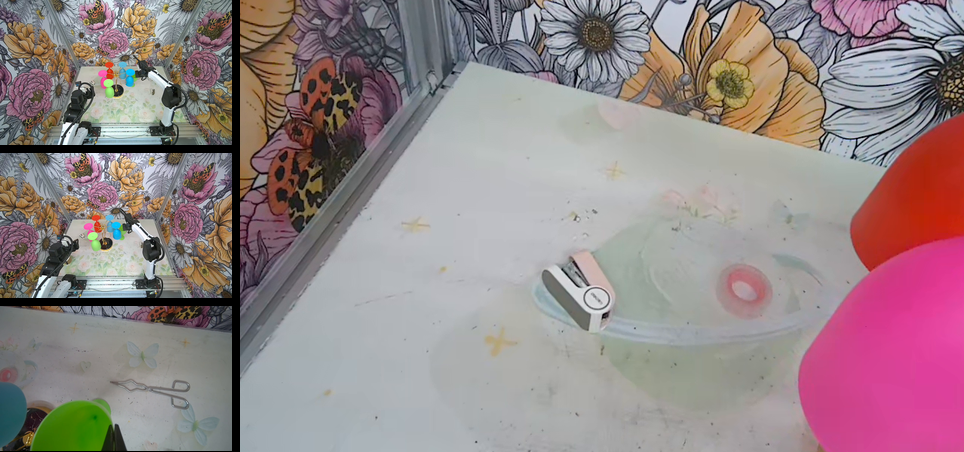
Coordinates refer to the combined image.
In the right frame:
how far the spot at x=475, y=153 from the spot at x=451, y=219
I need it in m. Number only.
0.088
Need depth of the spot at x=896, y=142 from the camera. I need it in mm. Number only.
600
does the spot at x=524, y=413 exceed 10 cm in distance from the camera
Yes
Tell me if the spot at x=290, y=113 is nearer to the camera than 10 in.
No
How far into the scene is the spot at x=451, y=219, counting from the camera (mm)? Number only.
481
